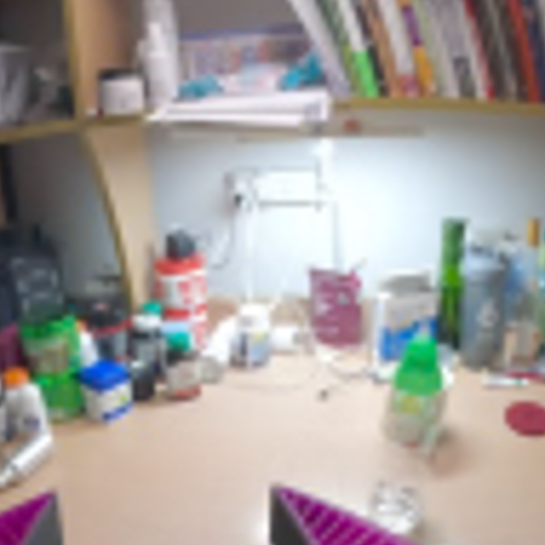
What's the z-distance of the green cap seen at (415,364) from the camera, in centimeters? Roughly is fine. 46 cm
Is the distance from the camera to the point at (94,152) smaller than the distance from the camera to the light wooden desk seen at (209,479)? no
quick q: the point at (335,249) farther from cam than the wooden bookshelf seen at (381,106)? yes
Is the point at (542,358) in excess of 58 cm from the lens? yes
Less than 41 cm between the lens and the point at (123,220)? no
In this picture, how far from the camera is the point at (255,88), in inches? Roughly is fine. 30 in
